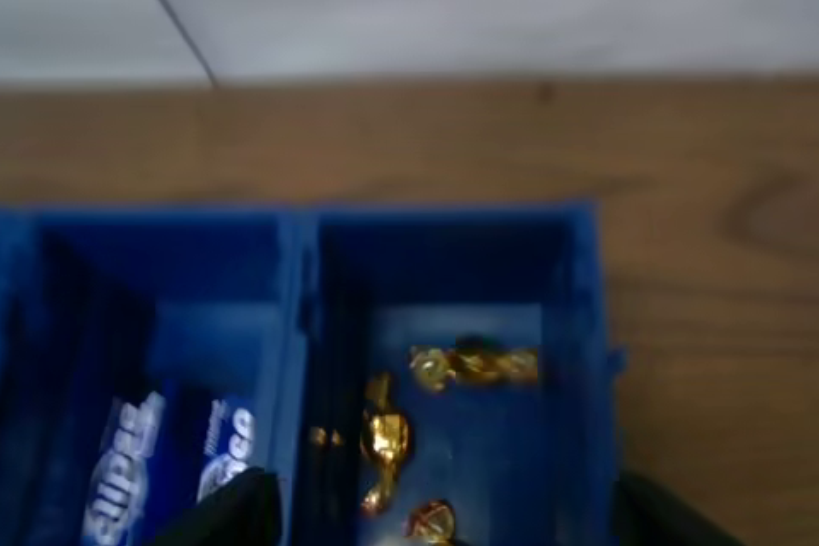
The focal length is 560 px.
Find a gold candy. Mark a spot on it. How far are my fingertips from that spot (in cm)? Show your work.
Where the fingertips would meet: at (458, 468), depth ≈ 9.8 cm
Gold candy: at (384, 432), depth ≈ 23.1 cm
Forward = object depth − fingertip depth = 23.1 − 9.8 = 13.3 cm
Right of the fingertips ≈ -3.0 cm
Down from the fingertips ≈ 2.5 cm
Straight-line distance = √(forward² + right² + down²) = √(13.3² + (-3.0)² + 2.5²) = 13.9 cm
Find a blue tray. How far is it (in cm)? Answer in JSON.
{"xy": [253, 304], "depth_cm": 25.2}
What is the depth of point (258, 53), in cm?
28.5
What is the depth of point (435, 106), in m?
0.291
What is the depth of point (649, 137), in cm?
28.1
